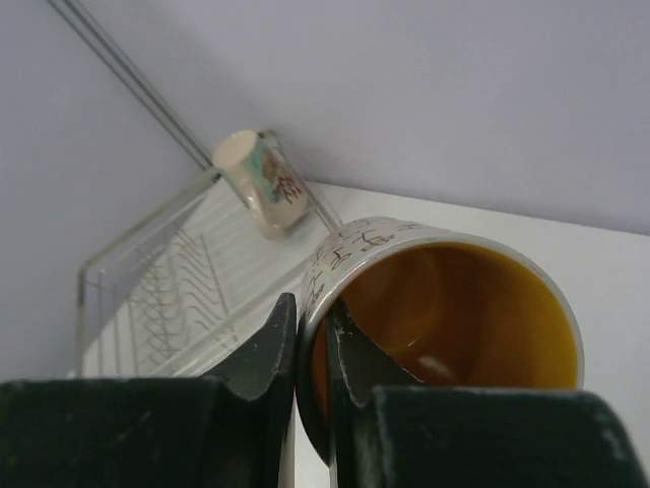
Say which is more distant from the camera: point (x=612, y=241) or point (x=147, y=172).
Point (x=147, y=172) is more distant.
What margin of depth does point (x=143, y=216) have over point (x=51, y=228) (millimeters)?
Roughly 123 mm farther from the camera.
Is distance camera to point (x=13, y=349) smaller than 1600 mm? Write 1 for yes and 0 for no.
1
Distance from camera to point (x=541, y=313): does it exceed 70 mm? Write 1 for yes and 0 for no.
1
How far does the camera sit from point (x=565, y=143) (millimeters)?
383 mm.
